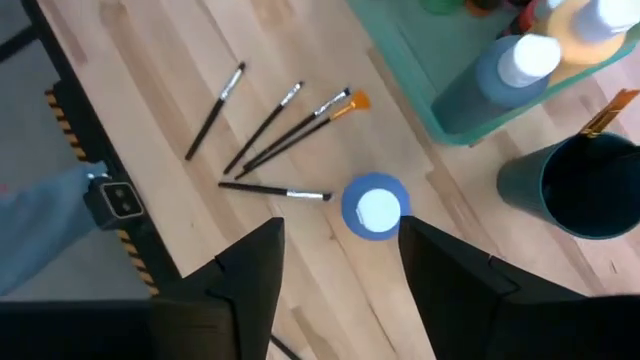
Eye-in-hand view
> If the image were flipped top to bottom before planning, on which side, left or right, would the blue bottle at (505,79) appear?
Right
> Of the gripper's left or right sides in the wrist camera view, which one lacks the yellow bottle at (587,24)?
Left
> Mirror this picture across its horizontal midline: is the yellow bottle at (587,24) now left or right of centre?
Right
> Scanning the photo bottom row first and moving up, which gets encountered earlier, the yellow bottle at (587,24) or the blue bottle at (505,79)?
The blue bottle
